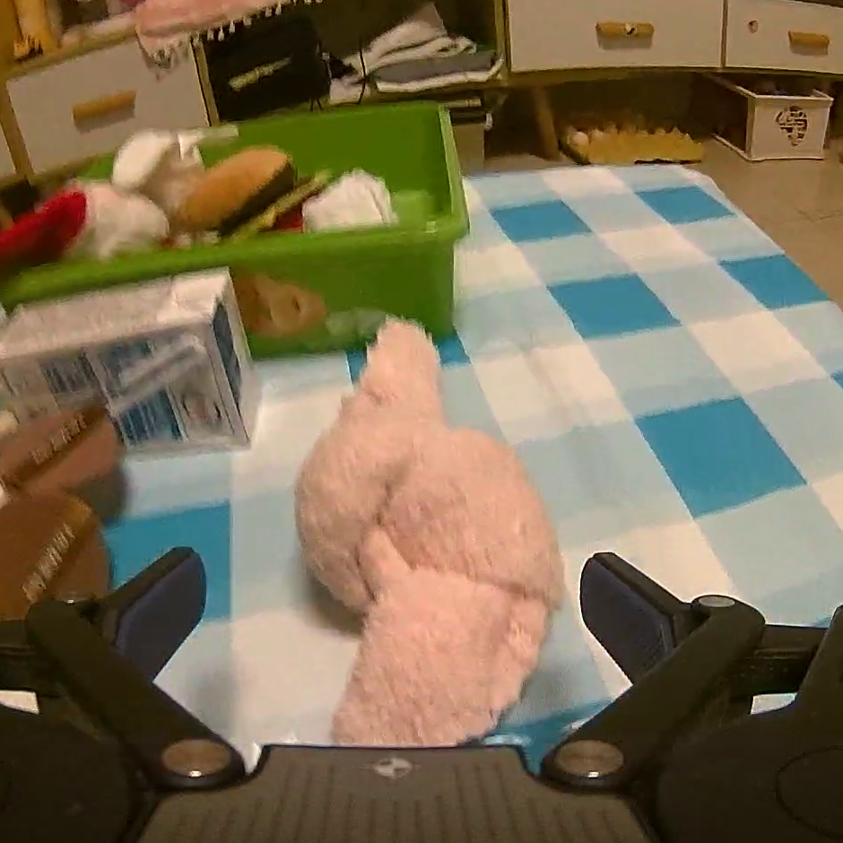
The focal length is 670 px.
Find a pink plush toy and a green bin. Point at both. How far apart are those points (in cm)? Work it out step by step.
Pink plush toy: at (422, 525), depth ~ 17.5 cm
Green bin: at (308, 290), depth ~ 29.6 cm
Offset across the image ~ 9.5 cm
Depth offset = 29.6 - 17.5 = 12.1 cm
Total distance = sqrt(offset across the image**2 + depth offset**2) = sqrt(9.5**2 + 12.1**2) = 15.4 cm
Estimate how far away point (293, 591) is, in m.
0.218
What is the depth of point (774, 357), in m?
0.281
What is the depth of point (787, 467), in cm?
23.0
